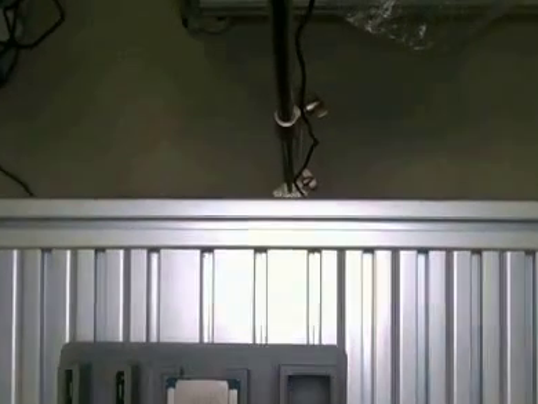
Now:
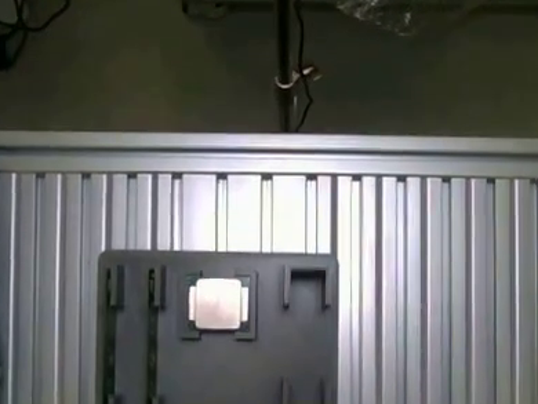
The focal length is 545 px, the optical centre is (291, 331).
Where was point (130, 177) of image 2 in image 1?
[98, 252]
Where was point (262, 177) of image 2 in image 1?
[255, 250]
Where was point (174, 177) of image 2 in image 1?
[150, 251]
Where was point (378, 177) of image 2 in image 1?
[395, 250]
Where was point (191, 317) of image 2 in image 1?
out of view
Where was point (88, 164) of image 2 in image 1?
[49, 238]
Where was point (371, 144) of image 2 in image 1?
[386, 210]
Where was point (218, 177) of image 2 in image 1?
[203, 251]
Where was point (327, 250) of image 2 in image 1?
[333, 338]
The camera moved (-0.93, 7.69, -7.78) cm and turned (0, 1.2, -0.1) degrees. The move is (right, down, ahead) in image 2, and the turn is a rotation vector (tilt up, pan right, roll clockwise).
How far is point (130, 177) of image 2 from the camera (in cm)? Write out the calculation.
Match in image 1: (98, 252)
Lens distortion: small
Corrected for the turn = (98, 252) rotated by (0, -1.2, 0.1) degrees = (85, 251)
Shift in y = 251 - 177 = 74 px
Pixels from centre = 251 - 331 = -80 px
Depth = (focal length * move down - pixels from centre * move ahead) / shift = (545 * 7.69 - (-80) * (-7.78)) / 74 = (4191.05 - 622.4) / 74 = 3568.65 / 74 = 48.2 cm
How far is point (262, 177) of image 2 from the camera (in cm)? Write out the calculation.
Match in image 1: (255, 250)
Lens distortion: small
Corrected for the turn = (255, 250) rotated by (0, -1.2, 0.1) degrees = (244, 250)
Shift in y = 250 - 177 = 73 px
Pixels from centre = 250 - 331 = -81 px
Depth = (focal length * move down - pixels from centre * move ahead) / shift = (545 * 7.69 - (-81) * (-7.78)) / 73 = (4191.05 - 630.18) / 73 = 3560.87 / 73 = 48.8 cm
